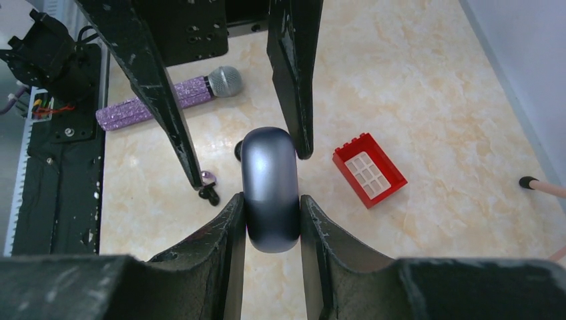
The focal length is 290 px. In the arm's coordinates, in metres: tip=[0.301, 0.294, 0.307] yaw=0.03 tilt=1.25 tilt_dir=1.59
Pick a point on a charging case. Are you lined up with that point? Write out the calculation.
Charging case: at (269, 167)
Going straight down, the gripper lands at: (275, 201)
Error right in the image ≈ -0.003 m
Error up in the image ≈ 0.011 m
Image right, in the arm's axes = (cos(yaw), sin(yaw)) = (cos(0.03), sin(0.03)) = (1.000, 0.030)
Image up, in the arm's axes = (-sin(yaw), cos(yaw)) = (-0.030, 1.000)
Move = error right × image right + error up × image up = -0.003 × (1.000, 0.030) + 0.011 × (-0.030, 1.000) = (-0.003, 0.011) m
Goal = tip + move = (0.301, 0.294) + (-0.003, 0.011) = (0.298, 0.305) m
Distance to move = √((-0.003)² + 0.011²) = 0.011 m
Lined up (within 0.02 m)? 0.011 < 0.02, so yes
